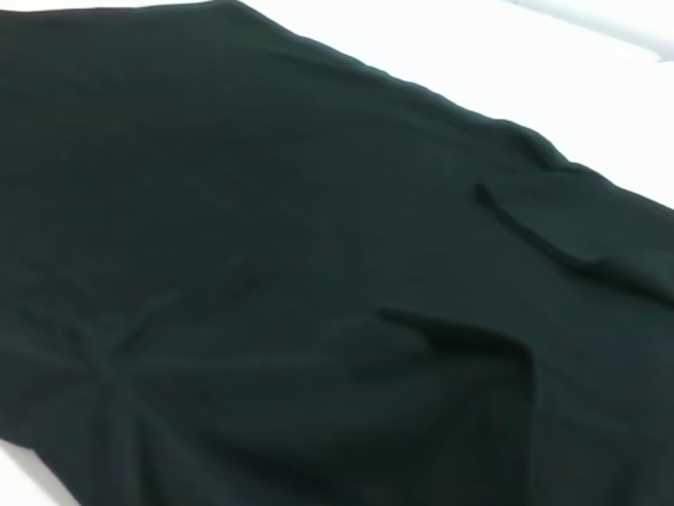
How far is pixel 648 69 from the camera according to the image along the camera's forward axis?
89.0cm

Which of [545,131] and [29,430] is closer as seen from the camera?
[29,430]

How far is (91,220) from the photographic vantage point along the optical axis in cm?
42.6

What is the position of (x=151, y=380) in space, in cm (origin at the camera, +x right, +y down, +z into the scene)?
(-6.9, 4.7, 32.5)

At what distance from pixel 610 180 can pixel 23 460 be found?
43.8 centimetres

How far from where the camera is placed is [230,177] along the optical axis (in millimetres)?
495

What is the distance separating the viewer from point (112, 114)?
1.785 ft

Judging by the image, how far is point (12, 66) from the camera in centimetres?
58.4

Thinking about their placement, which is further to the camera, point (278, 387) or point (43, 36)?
point (43, 36)

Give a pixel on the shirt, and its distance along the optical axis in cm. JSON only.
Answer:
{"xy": [257, 273], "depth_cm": 40.7}

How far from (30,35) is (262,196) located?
0.940ft

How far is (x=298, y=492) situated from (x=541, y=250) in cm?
24.1

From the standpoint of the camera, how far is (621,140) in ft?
2.23

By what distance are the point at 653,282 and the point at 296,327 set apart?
0.663ft

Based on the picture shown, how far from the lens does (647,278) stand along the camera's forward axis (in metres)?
0.46

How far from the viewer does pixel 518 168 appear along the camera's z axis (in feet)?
1.89

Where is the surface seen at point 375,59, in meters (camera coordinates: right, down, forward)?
(0.034, -0.168, 0.758)
